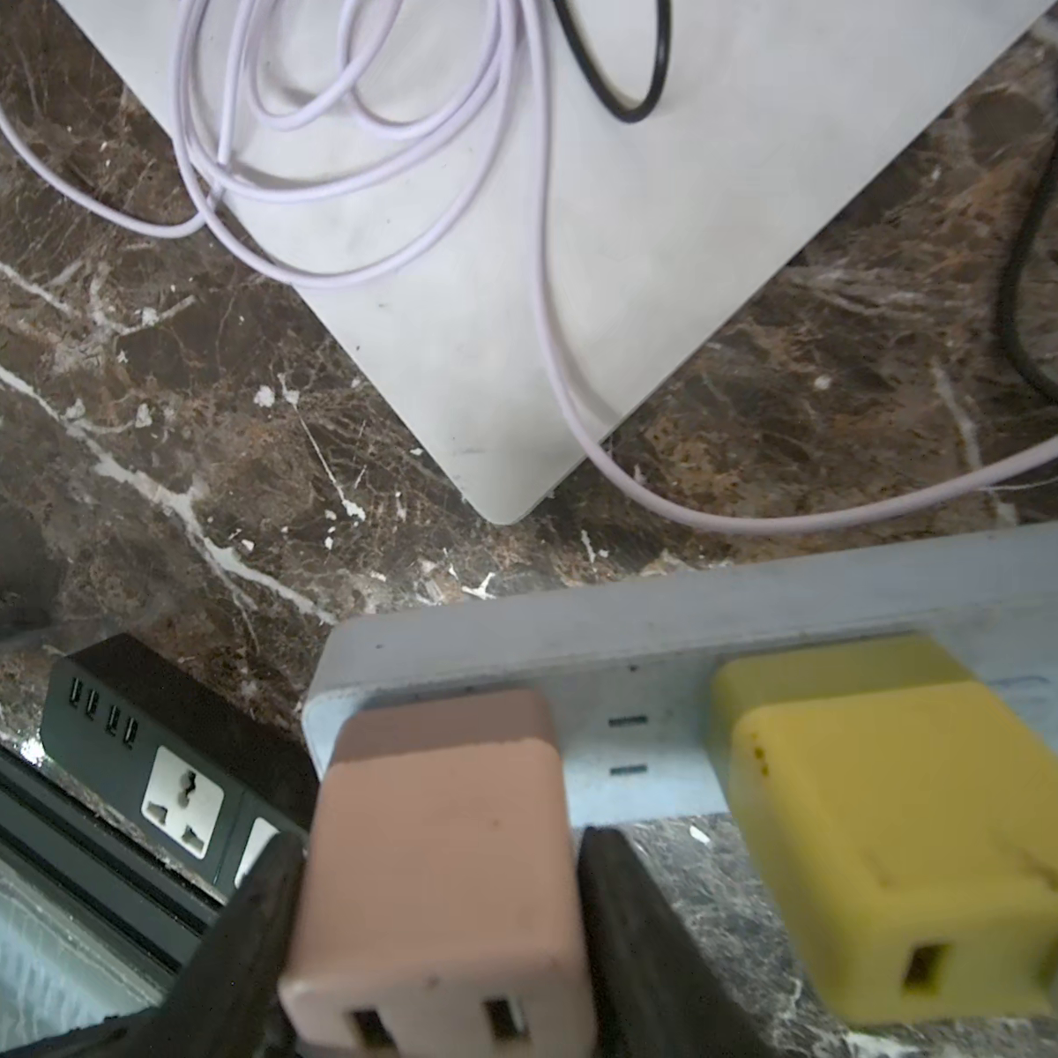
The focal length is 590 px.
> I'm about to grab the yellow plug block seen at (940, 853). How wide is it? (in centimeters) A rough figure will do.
~4 cm
